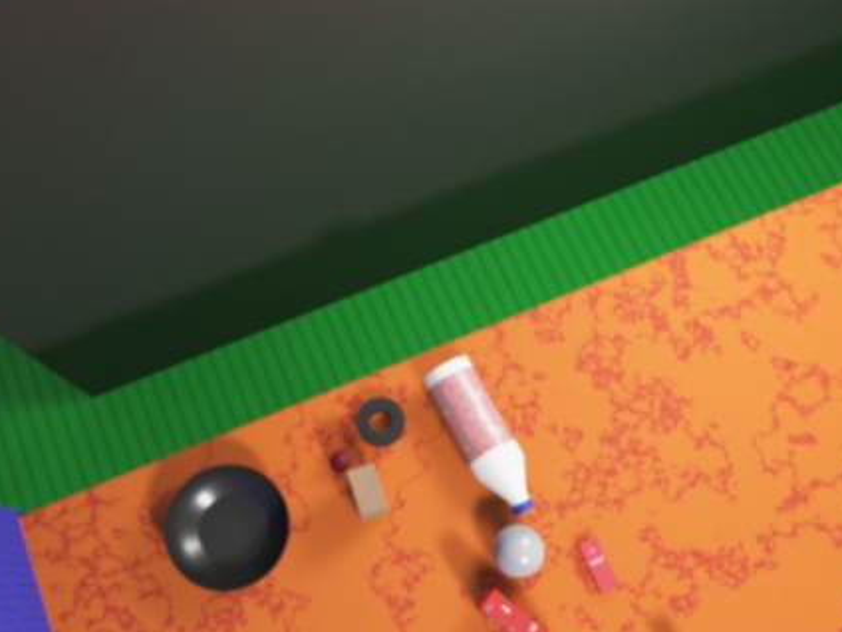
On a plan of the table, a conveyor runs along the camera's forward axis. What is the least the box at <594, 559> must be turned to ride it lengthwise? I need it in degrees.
29

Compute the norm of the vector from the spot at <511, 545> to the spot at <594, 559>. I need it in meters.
0.128

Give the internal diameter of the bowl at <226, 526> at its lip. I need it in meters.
0.161

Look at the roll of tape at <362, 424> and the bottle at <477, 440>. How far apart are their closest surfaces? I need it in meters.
0.044

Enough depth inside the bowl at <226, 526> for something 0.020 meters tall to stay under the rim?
Yes

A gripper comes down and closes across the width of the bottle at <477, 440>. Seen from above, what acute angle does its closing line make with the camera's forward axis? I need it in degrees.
62

